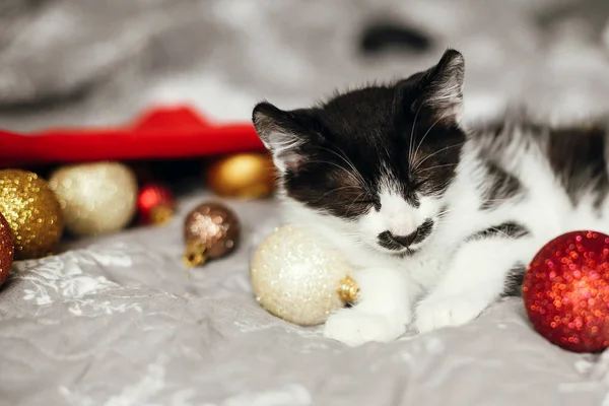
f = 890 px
Does the red glitter bauble at x=155, y=204 have a width larger than 5 centimeters? Answer yes or no.
Answer:
No.
gripper aperture needed for the christmas ornament at x=300, y=277? (in centimetres) No need to be exact.
Answer:
Best guess: 6 centimeters.
What distance is the black and white kitten at x=429, y=196 from the camera at? (in centimetres) No need to be exact.
Answer:
Looks like 51 centimeters.
